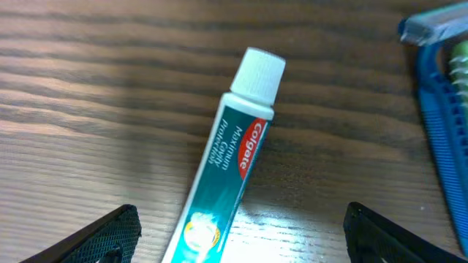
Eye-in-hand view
In the camera's picture, would you move the gripper up or down to point at the teal toothpaste tube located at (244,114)? Answer: up
Determine the axial distance between the fingertips and the teal toothpaste tube. (Unit: meters) A rough figure will do. Answer: approximately 0.01m
What lateral offset separates the white cap from the gripper's fingertips in meters? A rough figure will do. Answer: right 0.01m
